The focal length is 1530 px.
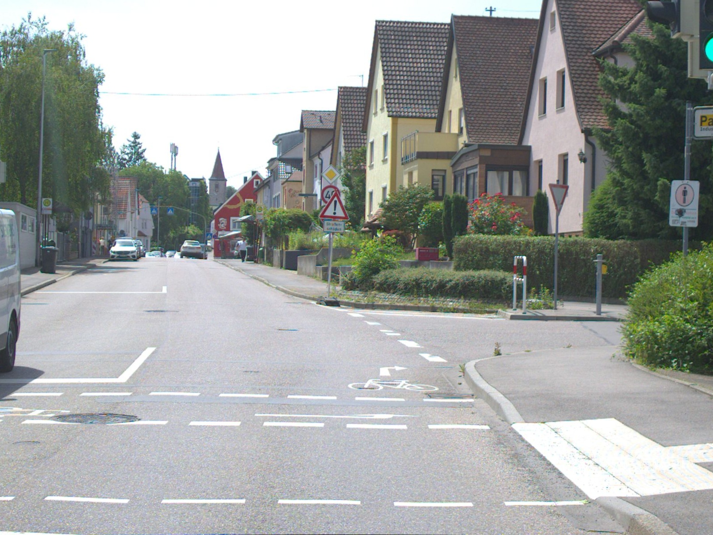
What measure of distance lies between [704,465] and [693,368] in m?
7.54

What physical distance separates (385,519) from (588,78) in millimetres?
41627

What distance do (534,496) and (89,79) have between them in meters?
65.7

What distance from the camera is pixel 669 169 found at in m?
35.9

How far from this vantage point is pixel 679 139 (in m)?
36.7

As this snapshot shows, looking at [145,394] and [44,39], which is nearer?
[145,394]

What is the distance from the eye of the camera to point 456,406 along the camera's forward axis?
52.0 feet

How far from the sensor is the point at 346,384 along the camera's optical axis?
58.6 ft

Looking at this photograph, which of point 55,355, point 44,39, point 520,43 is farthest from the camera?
point 44,39

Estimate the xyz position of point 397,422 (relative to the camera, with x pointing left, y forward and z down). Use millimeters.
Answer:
(-379, 14045, 1413)

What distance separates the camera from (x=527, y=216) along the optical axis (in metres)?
45.7

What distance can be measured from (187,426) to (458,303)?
2425 centimetres

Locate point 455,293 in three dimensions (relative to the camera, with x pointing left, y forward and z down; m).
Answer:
(-2.46, 37.97, 0.63)

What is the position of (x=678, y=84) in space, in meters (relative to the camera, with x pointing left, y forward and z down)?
(-7.75, 36.92, -4.39)

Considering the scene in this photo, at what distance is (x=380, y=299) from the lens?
3992cm

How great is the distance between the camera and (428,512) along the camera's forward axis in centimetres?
927

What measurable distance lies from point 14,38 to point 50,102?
151 inches

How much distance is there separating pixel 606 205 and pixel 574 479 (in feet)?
98.1

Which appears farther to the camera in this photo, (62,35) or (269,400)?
(62,35)

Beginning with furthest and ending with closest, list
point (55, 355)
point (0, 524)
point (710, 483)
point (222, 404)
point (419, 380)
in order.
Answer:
point (55, 355), point (419, 380), point (222, 404), point (710, 483), point (0, 524)

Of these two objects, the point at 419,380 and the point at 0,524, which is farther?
the point at 419,380

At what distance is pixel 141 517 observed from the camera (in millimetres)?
8968

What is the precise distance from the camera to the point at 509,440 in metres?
12.8
